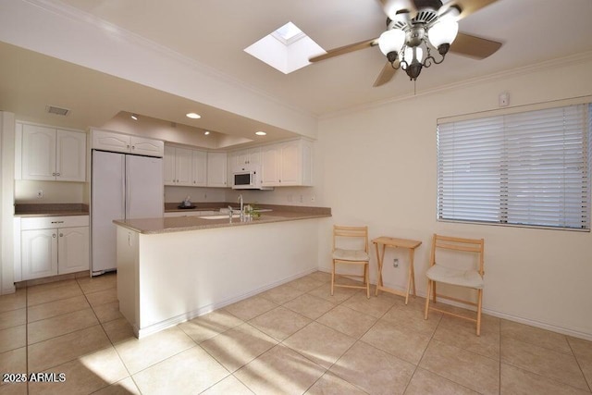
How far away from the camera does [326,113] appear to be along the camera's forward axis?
12.5ft

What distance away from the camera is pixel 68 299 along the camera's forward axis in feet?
9.18

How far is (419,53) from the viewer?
1538 mm

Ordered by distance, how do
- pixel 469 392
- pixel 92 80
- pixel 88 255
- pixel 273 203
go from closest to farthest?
pixel 469 392
pixel 92 80
pixel 88 255
pixel 273 203

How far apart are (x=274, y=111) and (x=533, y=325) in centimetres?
356

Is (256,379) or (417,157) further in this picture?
(417,157)

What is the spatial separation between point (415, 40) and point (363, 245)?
2.62m

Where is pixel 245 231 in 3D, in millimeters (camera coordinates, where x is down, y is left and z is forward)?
(402, 593, 2918)

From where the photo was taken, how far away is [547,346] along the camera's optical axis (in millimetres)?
2059

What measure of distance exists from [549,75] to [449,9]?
1879mm

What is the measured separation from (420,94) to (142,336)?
381cm

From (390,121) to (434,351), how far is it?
2.56 m

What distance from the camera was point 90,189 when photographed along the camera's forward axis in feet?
11.5

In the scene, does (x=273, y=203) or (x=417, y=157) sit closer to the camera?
(x=417, y=157)

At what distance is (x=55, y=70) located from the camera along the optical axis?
6.18 ft

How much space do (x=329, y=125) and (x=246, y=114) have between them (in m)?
1.50

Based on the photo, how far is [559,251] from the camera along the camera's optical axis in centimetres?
229

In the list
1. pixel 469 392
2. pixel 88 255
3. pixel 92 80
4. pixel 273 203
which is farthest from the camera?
pixel 273 203

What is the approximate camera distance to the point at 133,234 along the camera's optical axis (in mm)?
2168

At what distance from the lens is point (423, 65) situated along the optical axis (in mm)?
1590

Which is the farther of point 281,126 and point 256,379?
point 281,126

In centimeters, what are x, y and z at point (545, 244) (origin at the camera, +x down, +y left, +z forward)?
(45, -237, 236)

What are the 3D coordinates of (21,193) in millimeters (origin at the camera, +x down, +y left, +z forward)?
(-53, 3924, 3551)
